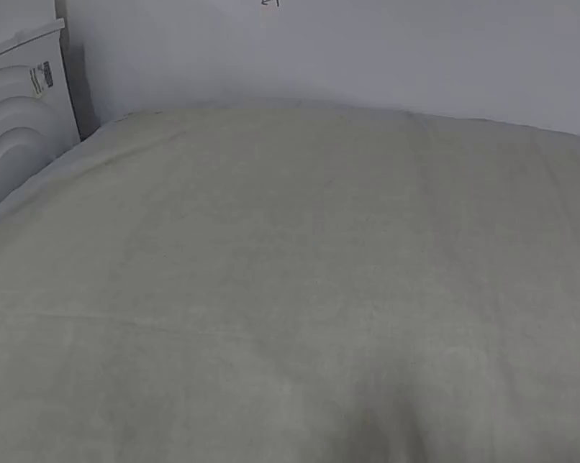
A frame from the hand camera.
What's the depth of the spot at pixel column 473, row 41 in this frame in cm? 83.9 cm
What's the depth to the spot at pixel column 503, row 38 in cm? 80.7 cm
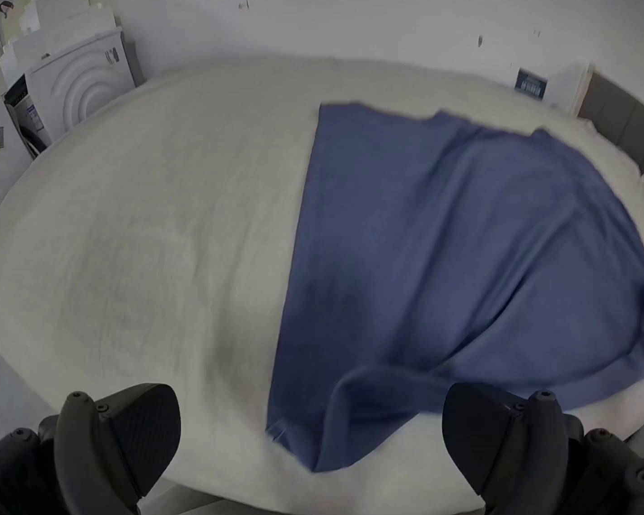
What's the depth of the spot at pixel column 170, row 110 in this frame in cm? 43.8 cm
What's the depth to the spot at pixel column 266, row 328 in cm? 16.9 cm
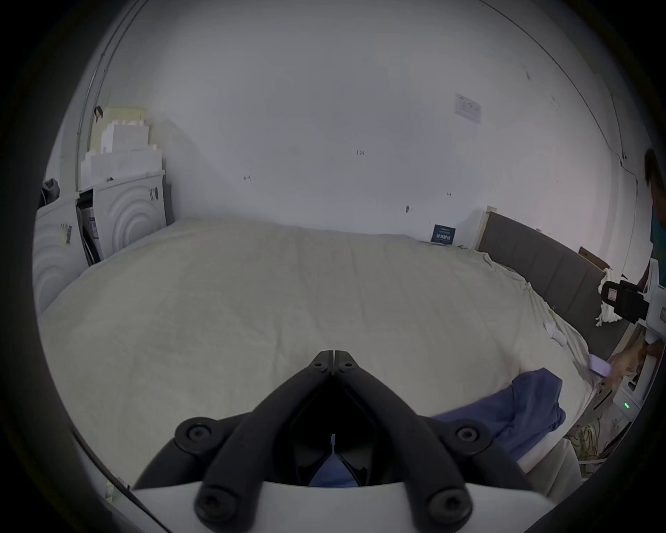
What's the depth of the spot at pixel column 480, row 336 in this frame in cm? 41.7 cm
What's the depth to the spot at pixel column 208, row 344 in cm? 31.4 cm
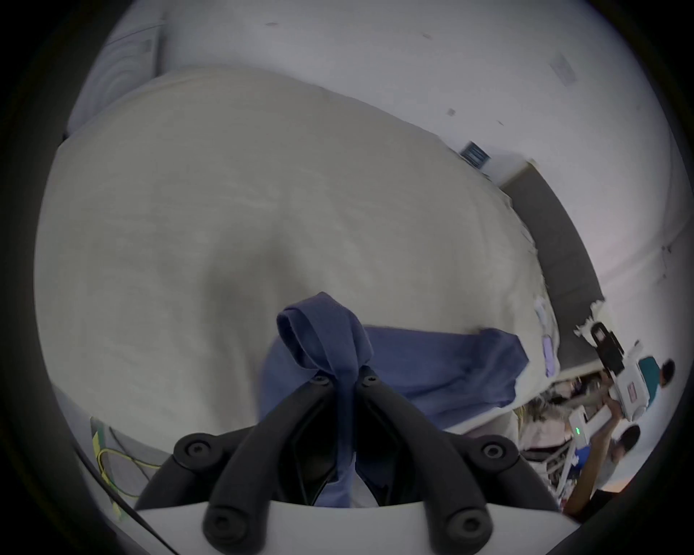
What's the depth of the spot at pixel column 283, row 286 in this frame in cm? 24.3 cm
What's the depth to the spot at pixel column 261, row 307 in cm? 22.2 cm
